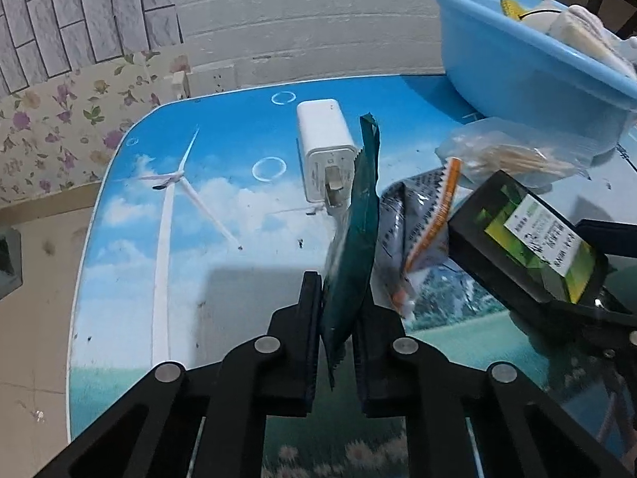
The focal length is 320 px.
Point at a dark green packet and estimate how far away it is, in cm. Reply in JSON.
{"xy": [347, 272], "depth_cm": 8.5}
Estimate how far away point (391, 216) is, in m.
0.139
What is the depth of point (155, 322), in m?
0.129
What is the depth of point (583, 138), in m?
0.177
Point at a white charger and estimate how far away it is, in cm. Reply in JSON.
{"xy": [326, 143], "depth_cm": 15.3}
